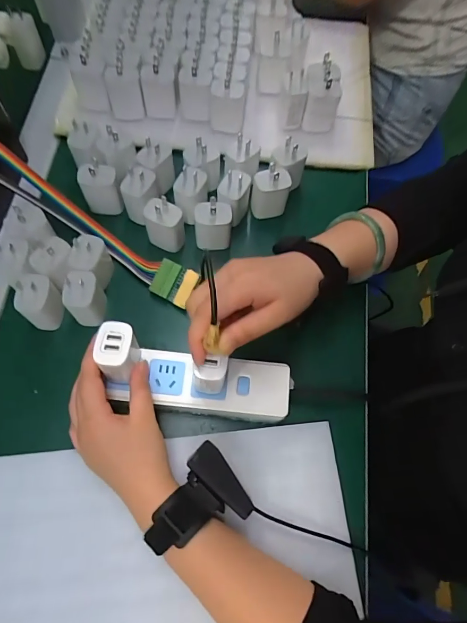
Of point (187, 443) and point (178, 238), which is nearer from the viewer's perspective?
point (187, 443)

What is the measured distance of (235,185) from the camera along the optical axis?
1.407 feet

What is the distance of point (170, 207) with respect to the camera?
41.5cm

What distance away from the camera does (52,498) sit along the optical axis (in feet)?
1.071

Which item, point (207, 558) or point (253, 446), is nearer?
point (207, 558)

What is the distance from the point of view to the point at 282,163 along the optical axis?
0.453 metres

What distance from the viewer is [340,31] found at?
589mm

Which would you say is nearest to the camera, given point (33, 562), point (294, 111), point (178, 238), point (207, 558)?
point (207, 558)

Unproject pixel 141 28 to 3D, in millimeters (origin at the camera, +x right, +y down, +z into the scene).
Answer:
(-113, -334, 506)

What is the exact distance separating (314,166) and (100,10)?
1.055ft

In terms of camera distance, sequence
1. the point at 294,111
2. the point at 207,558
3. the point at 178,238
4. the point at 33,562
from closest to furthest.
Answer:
the point at 207,558 < the point at 33,562 < the point at 178,238 < the point at 294,111

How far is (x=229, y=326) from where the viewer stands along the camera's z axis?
11.87 inches

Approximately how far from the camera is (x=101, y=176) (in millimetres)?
430

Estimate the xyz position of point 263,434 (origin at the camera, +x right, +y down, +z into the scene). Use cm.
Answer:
(3.0, 12.7, 35.8)

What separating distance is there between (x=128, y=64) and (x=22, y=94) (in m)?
0.215

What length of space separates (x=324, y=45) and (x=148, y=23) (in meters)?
0.239

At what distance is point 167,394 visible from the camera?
1.139 feet

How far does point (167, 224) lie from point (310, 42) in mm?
340

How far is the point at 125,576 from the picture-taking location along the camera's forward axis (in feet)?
0.982

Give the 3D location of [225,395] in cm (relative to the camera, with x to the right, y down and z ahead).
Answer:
(-0.8, 8.5, 34.8)

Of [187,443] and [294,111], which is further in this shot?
[294,111]

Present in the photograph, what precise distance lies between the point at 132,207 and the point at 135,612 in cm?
40.5

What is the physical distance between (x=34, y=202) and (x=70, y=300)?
13.1 cm
